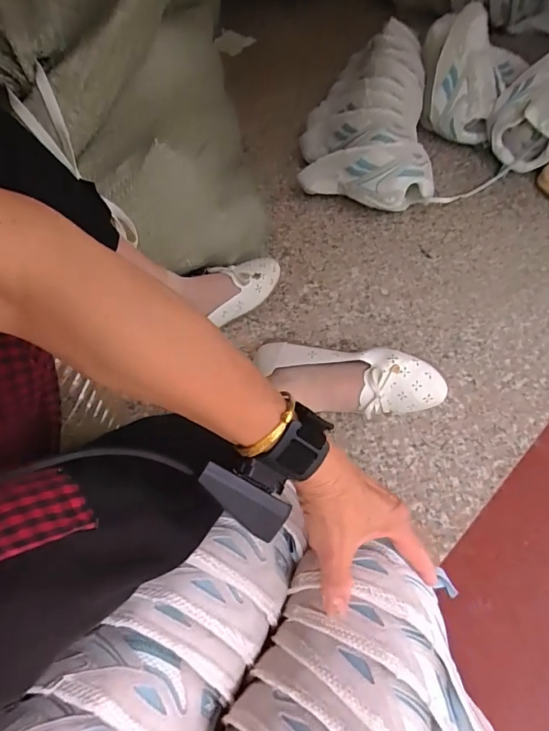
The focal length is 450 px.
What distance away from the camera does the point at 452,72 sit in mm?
876

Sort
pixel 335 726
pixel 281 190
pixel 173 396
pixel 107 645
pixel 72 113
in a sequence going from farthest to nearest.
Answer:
pixel 281 190
pixel 72 113
pixel 107 645
pixel 335 726
pixel 173 396

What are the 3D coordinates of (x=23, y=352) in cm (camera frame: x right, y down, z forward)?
(-16.5, -0.9, 29.3)

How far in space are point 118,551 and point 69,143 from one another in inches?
16.64

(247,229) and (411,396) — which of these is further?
(247,229)

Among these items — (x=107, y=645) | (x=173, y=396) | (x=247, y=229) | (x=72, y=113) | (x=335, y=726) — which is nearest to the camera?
(x=173, y=396)

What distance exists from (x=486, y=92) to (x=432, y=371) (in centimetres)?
71.5

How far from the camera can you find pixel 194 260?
60.5cm

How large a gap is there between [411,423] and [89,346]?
454 mm

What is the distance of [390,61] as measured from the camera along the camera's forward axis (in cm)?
87.2

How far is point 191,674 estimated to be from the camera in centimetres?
33.8

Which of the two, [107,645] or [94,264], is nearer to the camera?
[94,264]

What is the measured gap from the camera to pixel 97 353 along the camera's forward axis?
0.764ft

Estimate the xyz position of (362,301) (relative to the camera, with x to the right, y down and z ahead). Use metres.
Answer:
(0.138, -0.101, 0.701)

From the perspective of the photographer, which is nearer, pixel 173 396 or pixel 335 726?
pixel 173 396

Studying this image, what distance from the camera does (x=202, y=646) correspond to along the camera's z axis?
0.339 metres

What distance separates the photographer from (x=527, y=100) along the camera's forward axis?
81.5 cm

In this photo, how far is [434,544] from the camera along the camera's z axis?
50.2 cm

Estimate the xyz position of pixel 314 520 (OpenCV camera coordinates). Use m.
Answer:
(0.028, 0.108, 0.312)

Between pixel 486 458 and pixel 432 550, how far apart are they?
140mm

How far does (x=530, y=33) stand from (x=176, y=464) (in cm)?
171.6

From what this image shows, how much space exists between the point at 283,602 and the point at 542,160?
92.2 cm

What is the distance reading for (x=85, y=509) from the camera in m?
0.250
